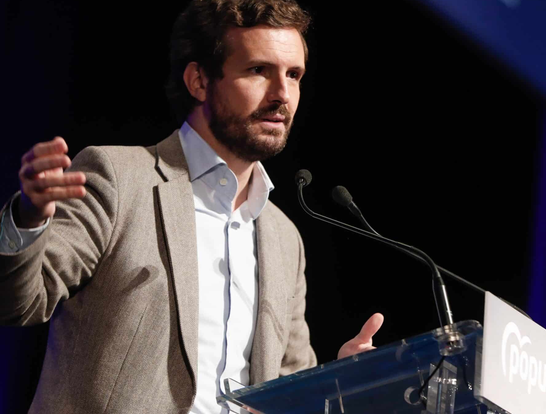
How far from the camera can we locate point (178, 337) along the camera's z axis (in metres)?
4.08

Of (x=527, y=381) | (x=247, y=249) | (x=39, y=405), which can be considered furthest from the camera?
(x=247, y=249)

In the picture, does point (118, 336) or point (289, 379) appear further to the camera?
point (118, 336)

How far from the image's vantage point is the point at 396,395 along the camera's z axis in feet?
10.6

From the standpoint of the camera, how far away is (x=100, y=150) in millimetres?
4406

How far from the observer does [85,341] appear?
4.00m

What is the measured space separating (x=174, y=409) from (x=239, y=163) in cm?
135

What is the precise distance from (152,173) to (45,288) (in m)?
0.82

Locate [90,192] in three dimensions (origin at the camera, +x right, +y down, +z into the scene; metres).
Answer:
(-0.50, -0.04, 4.25)

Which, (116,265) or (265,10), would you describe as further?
(265,10)

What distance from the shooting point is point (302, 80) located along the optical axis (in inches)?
308

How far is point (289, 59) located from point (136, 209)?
1009mm

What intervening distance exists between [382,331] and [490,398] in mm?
5196

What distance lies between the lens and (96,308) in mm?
4061

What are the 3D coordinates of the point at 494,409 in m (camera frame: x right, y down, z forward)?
(0.39, 0.35, 2.75)

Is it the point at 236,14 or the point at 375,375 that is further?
the point at 236,14

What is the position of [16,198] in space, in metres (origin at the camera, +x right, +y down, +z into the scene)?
(-0.54, -0.02, 3.32)

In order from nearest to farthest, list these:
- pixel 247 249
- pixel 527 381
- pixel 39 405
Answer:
pixel 527 381, pixel 39 405, pixel 247 249

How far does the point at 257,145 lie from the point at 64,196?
1928 millimetres

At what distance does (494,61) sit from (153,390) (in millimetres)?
4225

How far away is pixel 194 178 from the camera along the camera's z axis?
479 cm

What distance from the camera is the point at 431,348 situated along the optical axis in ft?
9.84

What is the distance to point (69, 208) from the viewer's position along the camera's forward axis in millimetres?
4110
